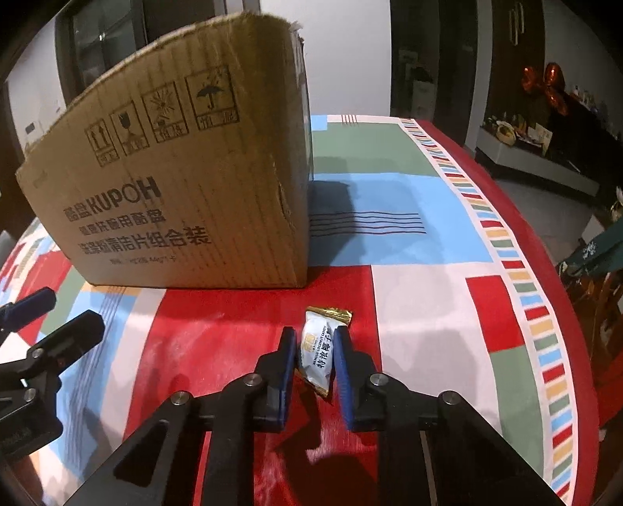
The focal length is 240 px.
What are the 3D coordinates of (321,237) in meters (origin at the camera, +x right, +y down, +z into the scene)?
(0.009, -0.013, 0.209)

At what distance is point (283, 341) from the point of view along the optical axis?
10.5 cm

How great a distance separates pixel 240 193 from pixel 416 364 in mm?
143

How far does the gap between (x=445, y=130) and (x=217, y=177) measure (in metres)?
3.229

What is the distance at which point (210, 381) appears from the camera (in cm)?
13.0

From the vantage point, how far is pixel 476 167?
0.952ft

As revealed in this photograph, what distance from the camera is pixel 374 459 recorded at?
0.298ft

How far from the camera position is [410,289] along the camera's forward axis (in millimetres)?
165

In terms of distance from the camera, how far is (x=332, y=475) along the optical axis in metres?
0.087

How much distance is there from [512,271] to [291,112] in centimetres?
21.5

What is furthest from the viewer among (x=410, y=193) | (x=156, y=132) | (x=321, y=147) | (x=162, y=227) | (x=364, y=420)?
(x=321, y=147)

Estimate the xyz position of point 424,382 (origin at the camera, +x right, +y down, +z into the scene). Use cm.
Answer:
(6.8, 7.6, 11.8)

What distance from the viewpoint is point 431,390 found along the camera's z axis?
11.4 cm

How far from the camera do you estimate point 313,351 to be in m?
0.113

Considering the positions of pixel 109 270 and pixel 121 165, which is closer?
pixel 121 165

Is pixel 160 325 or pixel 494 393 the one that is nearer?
pixel 494 393

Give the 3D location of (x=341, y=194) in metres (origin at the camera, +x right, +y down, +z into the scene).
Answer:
(0.032, -0.062, 0.253)

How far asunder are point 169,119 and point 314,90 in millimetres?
1213

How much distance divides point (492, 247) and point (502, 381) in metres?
0.128

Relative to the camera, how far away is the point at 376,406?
65 mm

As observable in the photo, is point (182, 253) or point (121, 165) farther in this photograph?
point (182, 253)

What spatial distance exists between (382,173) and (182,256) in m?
0.240

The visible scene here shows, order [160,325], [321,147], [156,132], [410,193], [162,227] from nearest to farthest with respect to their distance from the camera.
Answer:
[156,132], [162,227], [160,325], [410,193], [321,147]
